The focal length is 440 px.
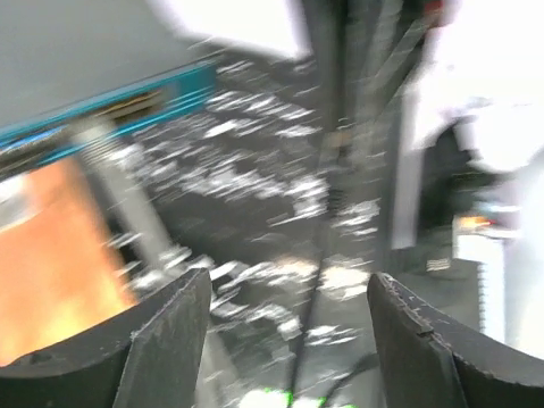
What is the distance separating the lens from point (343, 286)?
21.16 inches

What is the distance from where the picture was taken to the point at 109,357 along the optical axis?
0.245ft

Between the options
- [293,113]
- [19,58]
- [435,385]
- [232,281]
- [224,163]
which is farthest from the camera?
[293,113]

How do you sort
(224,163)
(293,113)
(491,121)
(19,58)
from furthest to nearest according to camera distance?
1. (293,113)
2. (224,163)
3. (491,121)
4. (19,58)

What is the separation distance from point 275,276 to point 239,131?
229 mm

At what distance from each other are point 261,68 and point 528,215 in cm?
45.7

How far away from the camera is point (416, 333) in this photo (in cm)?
9.1

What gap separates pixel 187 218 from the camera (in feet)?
1.878

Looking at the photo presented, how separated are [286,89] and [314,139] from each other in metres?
0.103

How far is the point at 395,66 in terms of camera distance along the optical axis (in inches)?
8.16

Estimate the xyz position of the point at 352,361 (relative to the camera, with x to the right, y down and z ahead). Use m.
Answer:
(0.092, 0.180, 0.492)

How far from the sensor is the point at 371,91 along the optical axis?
196mm

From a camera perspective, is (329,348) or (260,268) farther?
(260,268)

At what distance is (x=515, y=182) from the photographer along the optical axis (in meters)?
0.632

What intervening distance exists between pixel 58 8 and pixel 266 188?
346 millimetres

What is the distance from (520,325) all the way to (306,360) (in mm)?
273

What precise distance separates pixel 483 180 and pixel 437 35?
0.301 meters

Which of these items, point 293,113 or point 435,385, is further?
point 293,113

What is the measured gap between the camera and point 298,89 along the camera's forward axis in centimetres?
70.0

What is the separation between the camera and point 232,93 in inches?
27.03

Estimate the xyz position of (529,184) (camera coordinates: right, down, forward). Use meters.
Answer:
(0.380, -0.029, 0.633)

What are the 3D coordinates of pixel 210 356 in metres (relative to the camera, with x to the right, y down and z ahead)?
(-0.068, 0.169, 0.486)

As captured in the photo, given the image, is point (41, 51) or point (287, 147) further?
point (287, 147)
